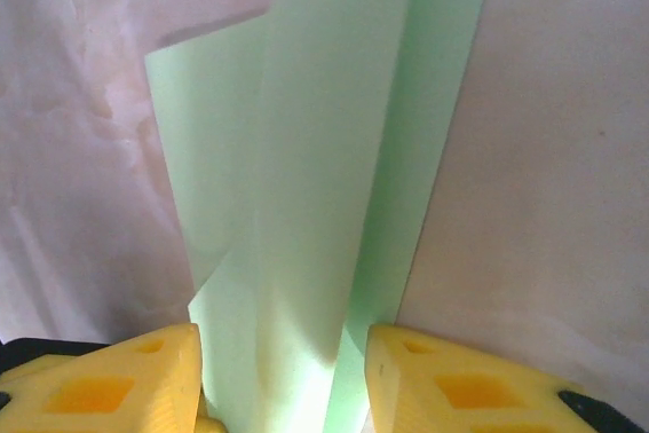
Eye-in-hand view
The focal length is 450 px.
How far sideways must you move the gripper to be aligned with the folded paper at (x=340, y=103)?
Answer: Roughly 0.010 metres right.
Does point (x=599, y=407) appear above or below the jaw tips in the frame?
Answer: In the frame, point (x=599, y=407) is below the jaw tips.
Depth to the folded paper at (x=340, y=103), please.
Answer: 0.084 metres, roughly.
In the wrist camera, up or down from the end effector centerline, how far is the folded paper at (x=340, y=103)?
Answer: Estimate: 0.048 metres up.
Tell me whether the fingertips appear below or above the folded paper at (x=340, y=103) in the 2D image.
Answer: In the 2D image, the fingertips are below the folded paper at (x=340, y=103).
